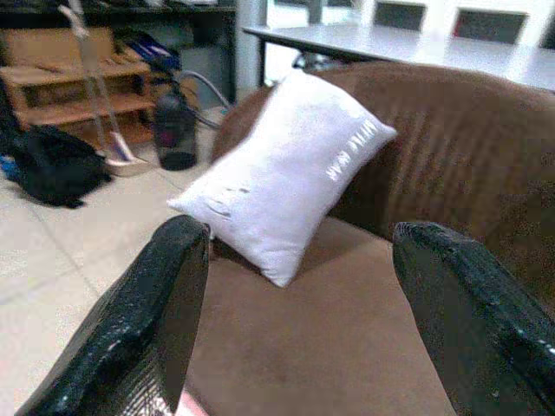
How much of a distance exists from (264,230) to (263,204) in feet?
0.149

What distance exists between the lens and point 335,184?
2.180 ft

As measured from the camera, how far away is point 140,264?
70 millimetres

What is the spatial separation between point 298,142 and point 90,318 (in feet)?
1.980

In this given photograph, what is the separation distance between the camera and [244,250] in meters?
0.623

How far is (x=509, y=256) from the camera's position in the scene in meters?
0.579

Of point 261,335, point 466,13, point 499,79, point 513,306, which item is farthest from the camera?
point 466,13

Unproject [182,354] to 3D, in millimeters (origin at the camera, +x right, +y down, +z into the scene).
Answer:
(-20, 31, 73)

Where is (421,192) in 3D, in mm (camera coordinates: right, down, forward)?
(292, -25, 718)

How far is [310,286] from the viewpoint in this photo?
2.099 feet

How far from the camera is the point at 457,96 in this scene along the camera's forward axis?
70.1 cm

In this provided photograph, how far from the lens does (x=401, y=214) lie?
0.749 m

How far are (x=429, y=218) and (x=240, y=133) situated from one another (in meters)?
0.435

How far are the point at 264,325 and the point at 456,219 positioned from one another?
41.3 centimetres

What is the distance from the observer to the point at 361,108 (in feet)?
2.286

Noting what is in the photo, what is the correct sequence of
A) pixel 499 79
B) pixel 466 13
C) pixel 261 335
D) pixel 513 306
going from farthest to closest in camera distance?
pixel 466 13 > pixel 499 79 > pixel 261 335 > pixel 513 306

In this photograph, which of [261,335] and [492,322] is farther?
[261,335]

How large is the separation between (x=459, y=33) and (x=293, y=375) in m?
1.376

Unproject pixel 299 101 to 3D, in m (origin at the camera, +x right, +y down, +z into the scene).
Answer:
(0.041, -0.202, 0.685)

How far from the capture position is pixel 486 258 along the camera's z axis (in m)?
0.071

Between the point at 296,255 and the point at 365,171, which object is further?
the point at 365,171

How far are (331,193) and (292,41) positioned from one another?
0.661m

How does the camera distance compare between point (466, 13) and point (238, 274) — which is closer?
point (238, 274)
